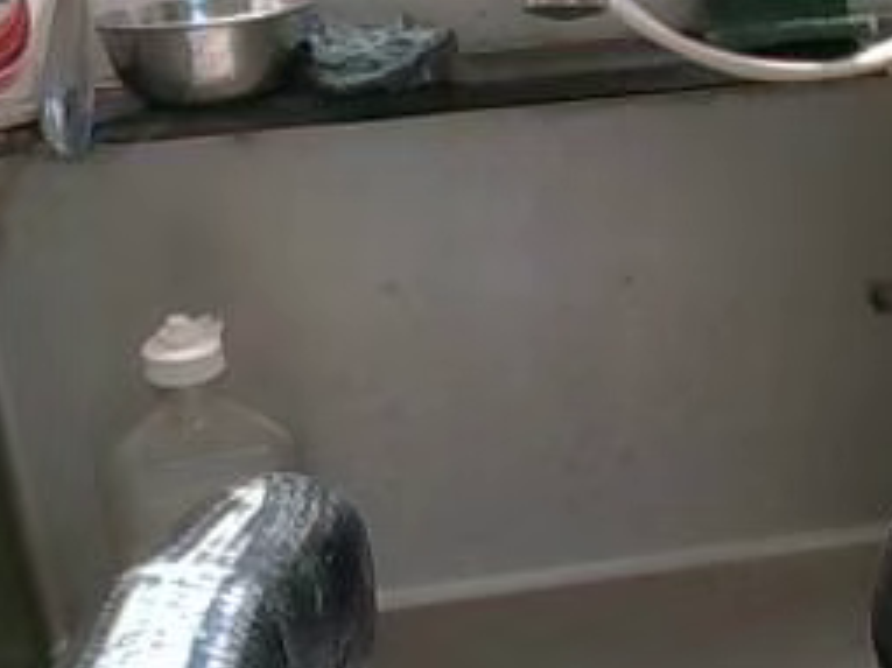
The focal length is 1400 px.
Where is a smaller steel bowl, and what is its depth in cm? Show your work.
Pixel: (197, 50)
Opposite edges: (106, 48), (295, 48)
Size in the image = 295 − 106 = 189 px
Physical size ≈ 7.1 cm
Distance = focal length × physical size ÷ size in the image = 1400 × 7.1 ÷ 189 = 52.6 cm
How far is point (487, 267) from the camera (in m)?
0.58
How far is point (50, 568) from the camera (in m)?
0.59
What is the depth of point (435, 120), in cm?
55.6
